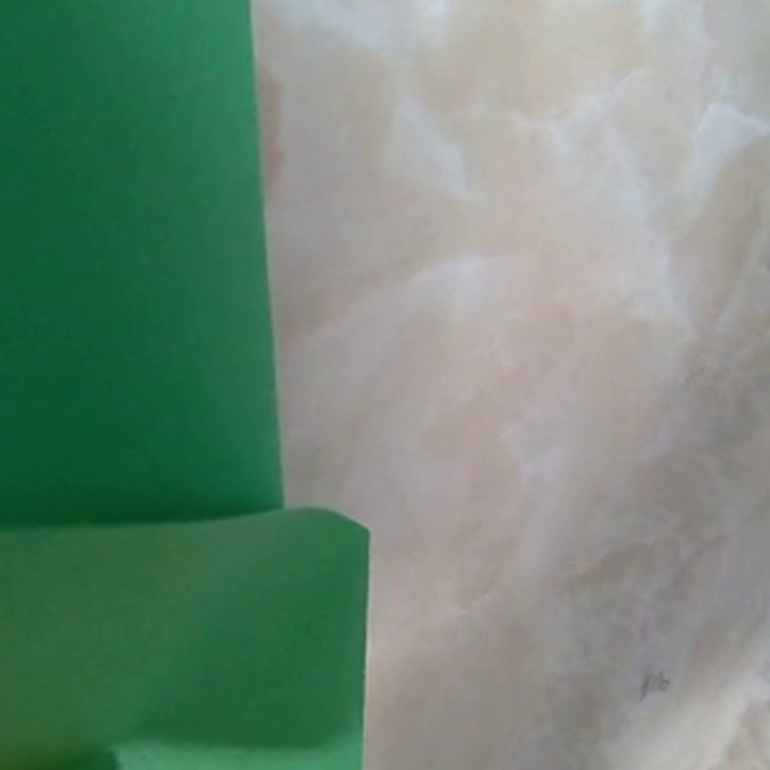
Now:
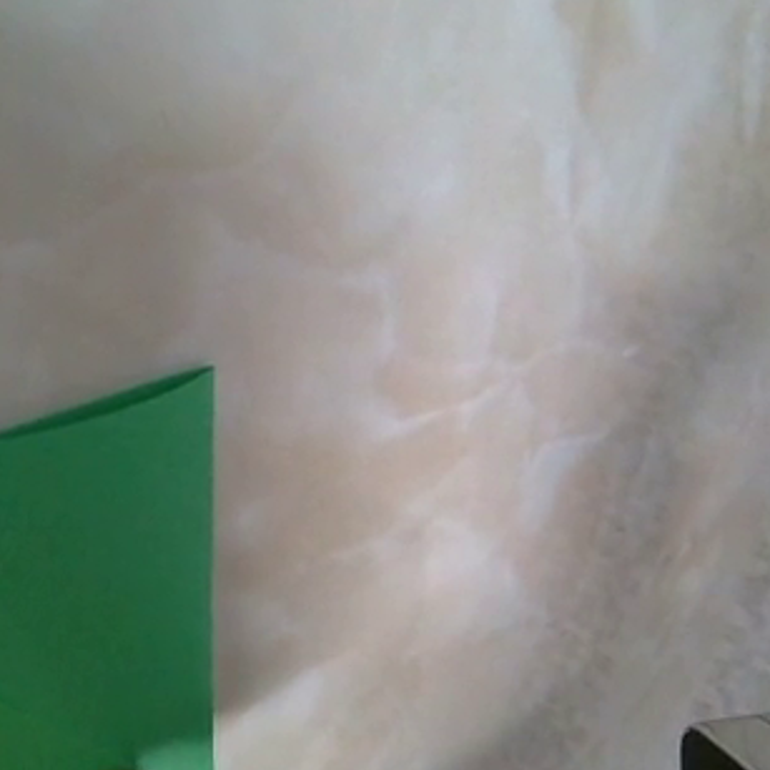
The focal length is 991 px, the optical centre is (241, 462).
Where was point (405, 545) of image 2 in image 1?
[576, 149]
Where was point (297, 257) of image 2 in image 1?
out of view
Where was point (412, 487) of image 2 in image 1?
[591, 76]
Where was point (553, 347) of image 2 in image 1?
out of view
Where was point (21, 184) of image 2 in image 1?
out of view
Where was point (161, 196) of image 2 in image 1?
out of view
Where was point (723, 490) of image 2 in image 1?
out of view
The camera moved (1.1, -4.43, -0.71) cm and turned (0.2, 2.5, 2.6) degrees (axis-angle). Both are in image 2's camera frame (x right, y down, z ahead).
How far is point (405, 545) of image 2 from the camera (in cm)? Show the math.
Same point in image 1: (576, 149)
Lens distortion: small
Corrected for the turn = (576, 149) rotated by (-0.2, -2.5, -2.6) degrees = (514, 143)
Parallax in y = 143 - 545 = -402 px
Pixels from centre = 143 - 462 = -319 px
Depth = (focal length · move down - pixels from centre · move ahead) / parallax = (991 · (-4.43) - (-319) · (-0.71)) / (-402) = (-4390.13 - 226.49) / (-402) = -4616.62 / (-402) = 11.5 cm
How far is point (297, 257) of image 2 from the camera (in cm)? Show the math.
Same point in image 1: out of view, so can't triangulate
Depth ≈ 8.5 cm
